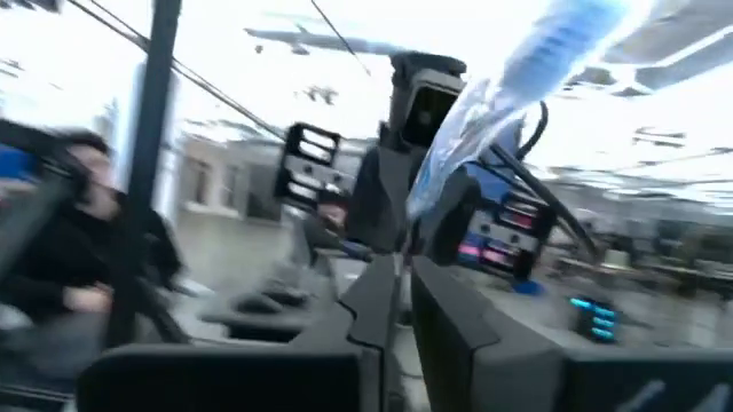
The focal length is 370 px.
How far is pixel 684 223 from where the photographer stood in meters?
4.161

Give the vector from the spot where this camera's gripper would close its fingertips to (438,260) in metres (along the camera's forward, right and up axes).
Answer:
(0.120, 0.033, -0.014)

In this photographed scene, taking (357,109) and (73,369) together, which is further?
(357,109)

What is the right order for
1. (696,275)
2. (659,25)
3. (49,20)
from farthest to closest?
(696,275) > (49,20) > (659,25)

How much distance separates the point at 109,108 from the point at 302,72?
183.2cm

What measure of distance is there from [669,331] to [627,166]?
1.876 meters

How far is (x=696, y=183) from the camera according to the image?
4.081 meters

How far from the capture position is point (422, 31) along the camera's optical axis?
3100 millimetres

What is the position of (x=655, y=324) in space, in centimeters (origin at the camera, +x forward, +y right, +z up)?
(413.5, 324.4, -132.1)

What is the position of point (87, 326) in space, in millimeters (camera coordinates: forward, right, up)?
(1157, -878, -377)

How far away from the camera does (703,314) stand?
12.856 ft

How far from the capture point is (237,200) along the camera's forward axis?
4.173 metres

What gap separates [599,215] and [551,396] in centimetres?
540.5

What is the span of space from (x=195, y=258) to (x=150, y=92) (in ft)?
12.625

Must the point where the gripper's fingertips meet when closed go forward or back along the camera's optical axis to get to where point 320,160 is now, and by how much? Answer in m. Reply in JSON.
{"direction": "forward", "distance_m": 0.136}

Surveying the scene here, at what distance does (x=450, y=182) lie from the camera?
22.0cm

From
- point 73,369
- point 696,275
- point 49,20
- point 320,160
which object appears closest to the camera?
point 320,160

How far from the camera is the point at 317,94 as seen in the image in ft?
12.878

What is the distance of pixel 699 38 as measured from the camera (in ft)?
9.107

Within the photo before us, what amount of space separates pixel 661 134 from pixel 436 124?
471.1 centimetres

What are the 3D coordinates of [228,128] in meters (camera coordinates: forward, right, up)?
(4.054, -1.513, 0.855)

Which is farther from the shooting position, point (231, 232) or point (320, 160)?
point (231, 232)

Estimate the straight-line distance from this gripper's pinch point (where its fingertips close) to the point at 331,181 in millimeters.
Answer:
145

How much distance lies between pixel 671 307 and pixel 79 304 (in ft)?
17.216

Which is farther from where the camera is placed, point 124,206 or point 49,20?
point 49,20

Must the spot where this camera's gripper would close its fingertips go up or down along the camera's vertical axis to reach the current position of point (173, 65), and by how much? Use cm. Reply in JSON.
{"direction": "up", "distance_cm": 21.2}

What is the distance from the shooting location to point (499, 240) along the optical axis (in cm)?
24.1
